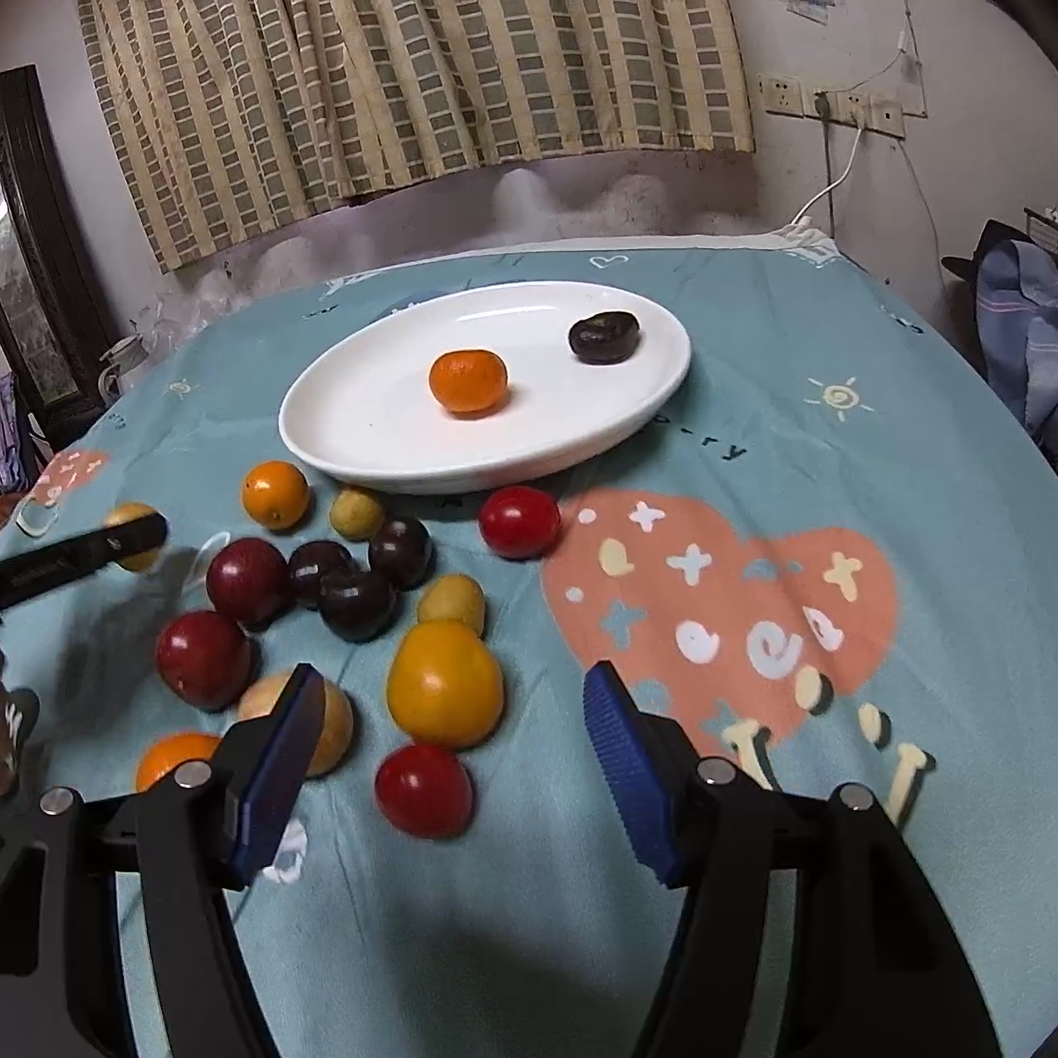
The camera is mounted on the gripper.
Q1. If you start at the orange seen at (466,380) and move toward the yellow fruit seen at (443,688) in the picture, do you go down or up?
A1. Down.

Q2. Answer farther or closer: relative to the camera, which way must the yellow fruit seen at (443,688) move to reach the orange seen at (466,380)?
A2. Farther.

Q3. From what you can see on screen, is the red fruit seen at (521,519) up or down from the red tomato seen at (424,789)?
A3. Up.

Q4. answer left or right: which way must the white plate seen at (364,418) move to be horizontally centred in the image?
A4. Right.

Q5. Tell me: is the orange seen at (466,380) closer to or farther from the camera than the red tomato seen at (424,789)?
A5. Farther.

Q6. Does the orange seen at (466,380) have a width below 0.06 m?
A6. Yes.

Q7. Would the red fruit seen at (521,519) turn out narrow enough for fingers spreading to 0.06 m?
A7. Yes.

